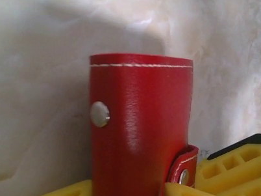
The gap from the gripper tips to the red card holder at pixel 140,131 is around 33 mm.
